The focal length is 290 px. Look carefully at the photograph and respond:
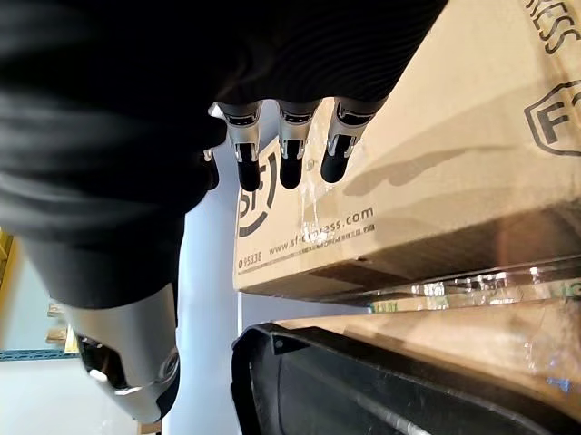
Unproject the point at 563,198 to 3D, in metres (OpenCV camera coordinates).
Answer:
(0.098, -0.011, 0.097)

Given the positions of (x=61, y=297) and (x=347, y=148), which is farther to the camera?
(x=347, y=148)

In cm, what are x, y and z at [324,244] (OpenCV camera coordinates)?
(3.0, 0.8, 18.1)

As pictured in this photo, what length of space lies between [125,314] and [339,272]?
0.142 metres

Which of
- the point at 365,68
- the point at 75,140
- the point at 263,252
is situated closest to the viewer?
the point at 75,140

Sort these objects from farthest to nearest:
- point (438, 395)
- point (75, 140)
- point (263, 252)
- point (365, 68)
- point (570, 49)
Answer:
point (263, 252) > point (438, 395) > point (570, 49) > point (365, 68) > point (75, 140)

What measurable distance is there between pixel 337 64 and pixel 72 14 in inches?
2.09

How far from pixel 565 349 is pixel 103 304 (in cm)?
17.2

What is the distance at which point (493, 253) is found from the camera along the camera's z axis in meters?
0.144

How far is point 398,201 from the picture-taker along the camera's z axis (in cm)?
14.6

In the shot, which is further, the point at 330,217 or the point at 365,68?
the point at 330,217

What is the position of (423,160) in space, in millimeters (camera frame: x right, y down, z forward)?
(71, -34, 139)

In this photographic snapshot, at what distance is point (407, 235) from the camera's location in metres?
0.139

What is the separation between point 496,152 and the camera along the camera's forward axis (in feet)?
0.376

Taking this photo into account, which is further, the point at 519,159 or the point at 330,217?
the point at 330,217

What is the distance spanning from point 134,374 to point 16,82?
0.072 meters

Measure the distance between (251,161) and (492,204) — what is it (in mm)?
110

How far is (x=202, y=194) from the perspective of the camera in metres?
0.067

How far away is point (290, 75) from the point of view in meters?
0.071

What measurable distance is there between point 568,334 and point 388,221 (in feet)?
0.285

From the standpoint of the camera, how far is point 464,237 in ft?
0.418

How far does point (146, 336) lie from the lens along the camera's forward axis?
0.073m

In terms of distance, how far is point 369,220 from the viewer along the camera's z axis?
0.158 m
